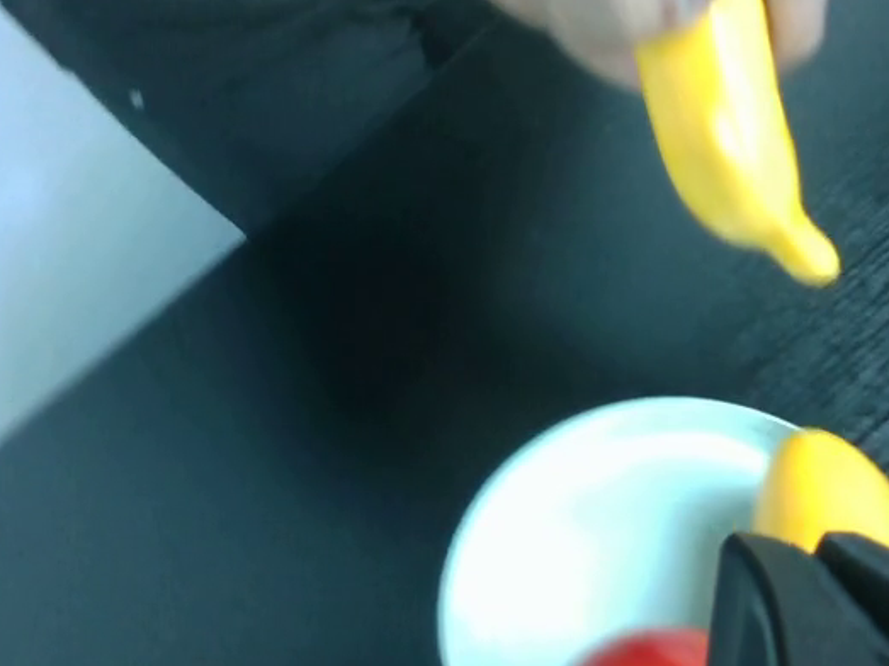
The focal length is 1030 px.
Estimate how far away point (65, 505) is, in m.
0.54
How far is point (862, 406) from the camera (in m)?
0.43
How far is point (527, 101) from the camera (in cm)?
56.5
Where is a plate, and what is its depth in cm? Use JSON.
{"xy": [585, 546], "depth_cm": 43.0}
